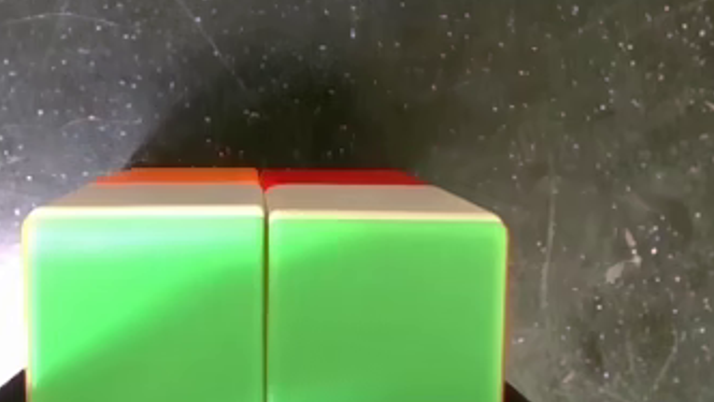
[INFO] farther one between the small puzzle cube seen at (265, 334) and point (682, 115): point (682, 115)
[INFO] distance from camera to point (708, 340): 0.134 m
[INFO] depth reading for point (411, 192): 0.094 m
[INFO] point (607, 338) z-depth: 0.131 m
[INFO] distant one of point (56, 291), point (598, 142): point (598, 142)
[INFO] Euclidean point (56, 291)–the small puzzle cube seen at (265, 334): 0.023 m
